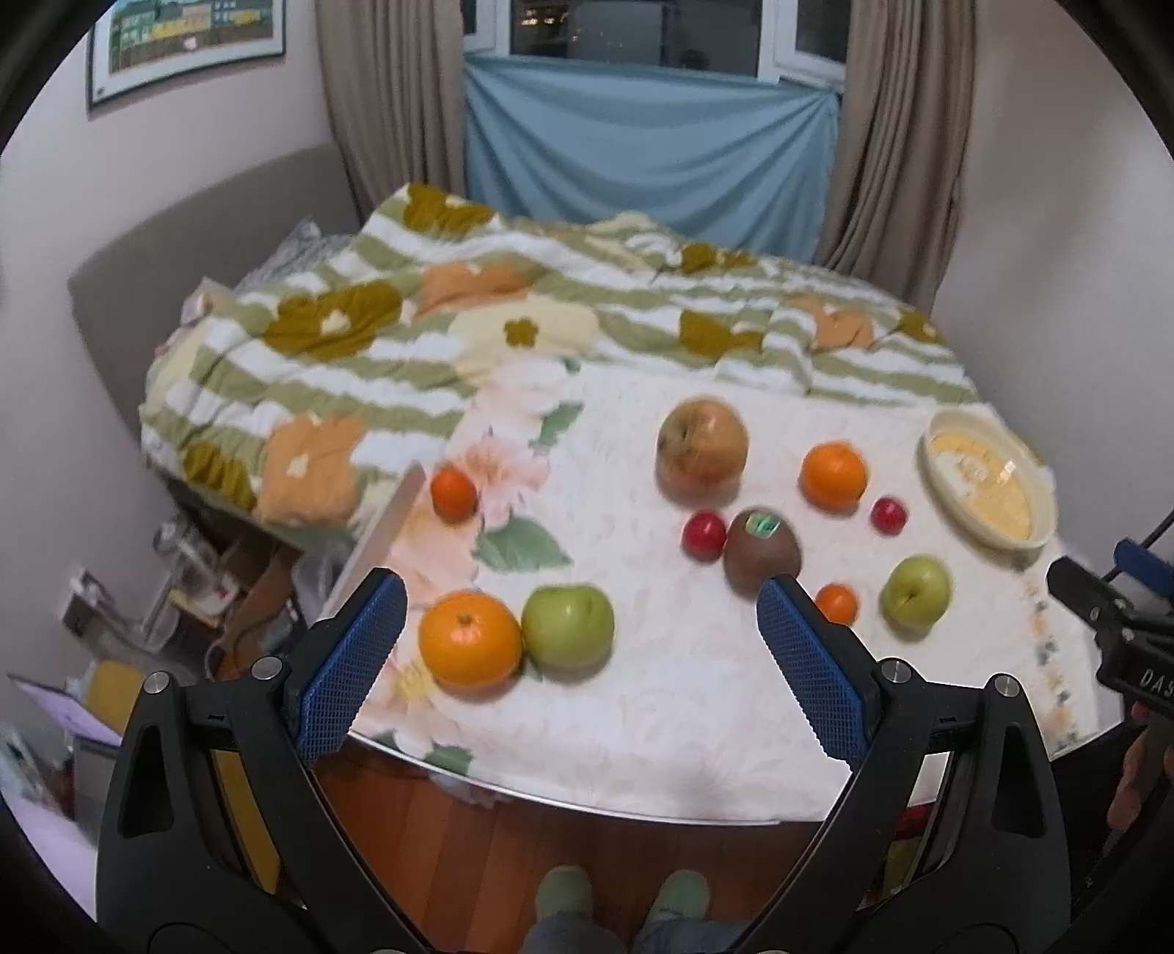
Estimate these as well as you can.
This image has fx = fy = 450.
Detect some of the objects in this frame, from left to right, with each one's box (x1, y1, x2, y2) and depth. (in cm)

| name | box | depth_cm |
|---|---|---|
| striped floral blanket | [141, 185, 977, 534] | 71.0 |
| large orange fruit | [418, 591, 522, 691] | 21.4 |
| blue cloth | [466, 54, 839, 262] | 126.8 |
| green apple | [521, 585, 615, 672] | 22.4 |
| pomegranate | [656, 397, 749, 504] | 30.4 |
| brown avocado | [723, 506, 802, 599] | 26.7 |
| large orange fruit | [799, 442, 869, 512] | 31.3 |
| green apple | [880, 555, 952, 630] | 23.2 |

